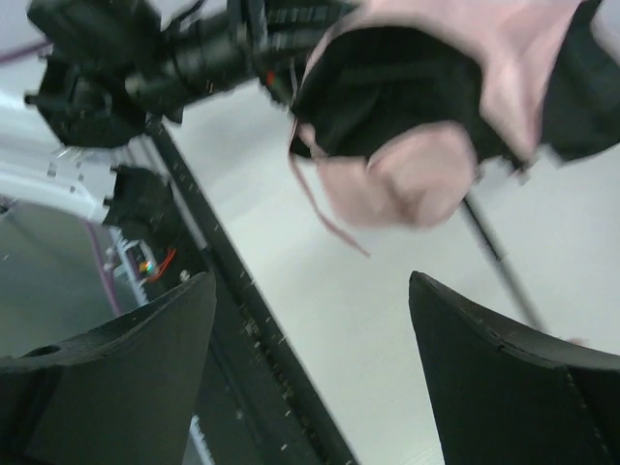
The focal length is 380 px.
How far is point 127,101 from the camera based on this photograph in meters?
0.31

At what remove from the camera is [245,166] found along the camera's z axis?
0.66 m

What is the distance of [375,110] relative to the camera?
0.20 m

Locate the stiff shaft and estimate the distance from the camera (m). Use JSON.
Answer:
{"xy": [496, 250], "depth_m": 0.521}

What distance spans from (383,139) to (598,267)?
454mm

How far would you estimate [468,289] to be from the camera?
509mm

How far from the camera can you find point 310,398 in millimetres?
491

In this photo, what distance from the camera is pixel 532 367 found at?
0.08 metres

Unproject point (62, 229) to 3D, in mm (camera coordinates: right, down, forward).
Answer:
(-440, -3, 673)

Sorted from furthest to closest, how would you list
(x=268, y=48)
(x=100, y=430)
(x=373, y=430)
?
(x=373, y=430) → (x=268, y=48) → (x=100, y=430)

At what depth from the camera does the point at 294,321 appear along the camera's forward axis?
534 mm

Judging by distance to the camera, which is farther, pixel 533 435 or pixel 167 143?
pixel 167 143

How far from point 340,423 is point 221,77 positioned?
0.42 metres

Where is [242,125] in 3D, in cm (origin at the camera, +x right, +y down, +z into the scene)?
(-12.2, -19.2, 69.1)

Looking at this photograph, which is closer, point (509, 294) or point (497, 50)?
point (497, 50)

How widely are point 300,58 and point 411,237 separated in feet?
1.18

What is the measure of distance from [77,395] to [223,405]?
1.594ft

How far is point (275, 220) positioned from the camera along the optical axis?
1.980ft
